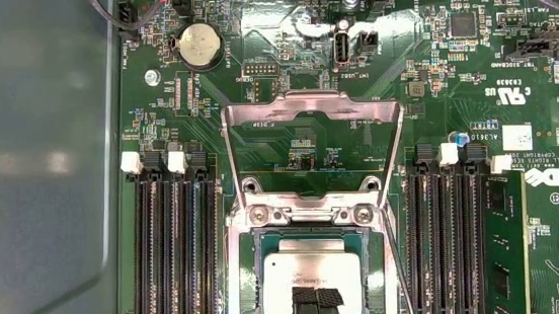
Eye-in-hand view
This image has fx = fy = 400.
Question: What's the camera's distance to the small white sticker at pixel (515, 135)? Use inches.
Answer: Around 7.1 inches.

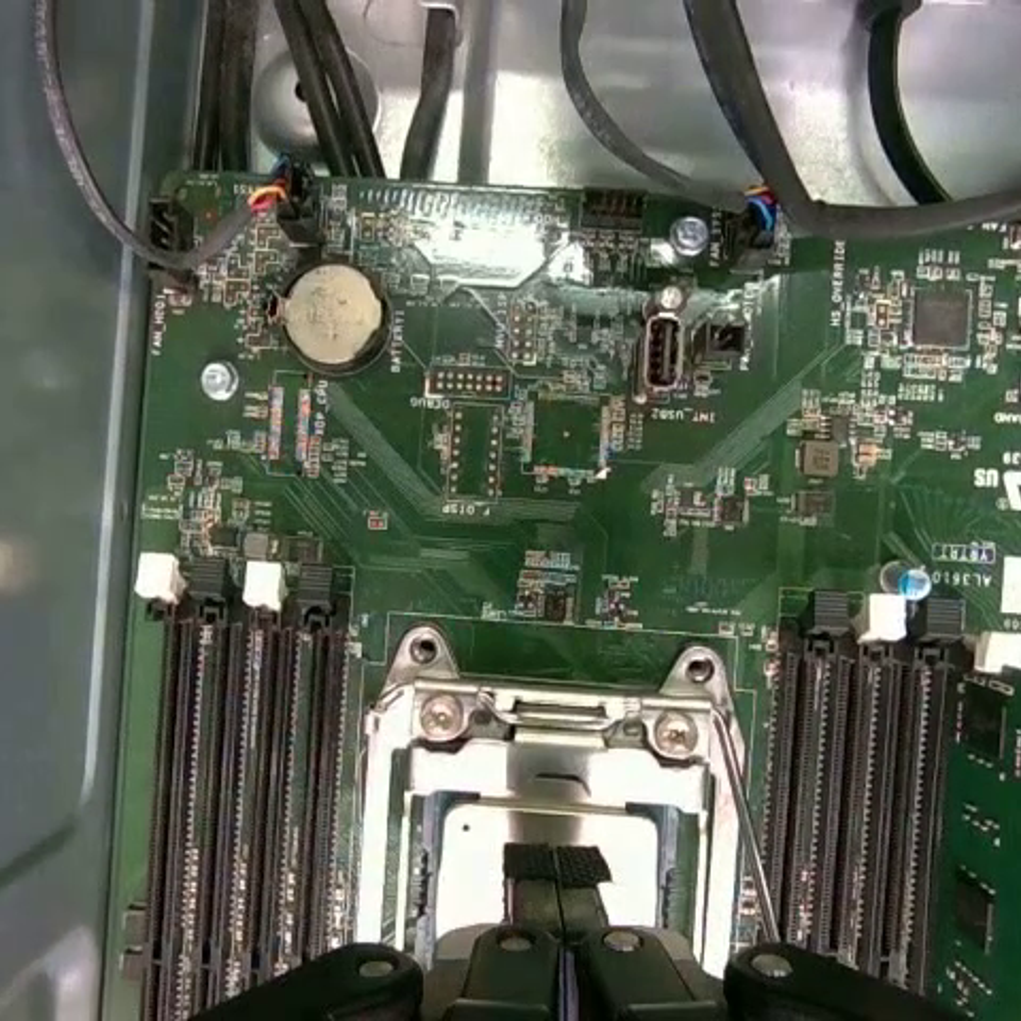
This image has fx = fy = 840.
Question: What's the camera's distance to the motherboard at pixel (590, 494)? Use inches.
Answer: Around 6.8 inches.

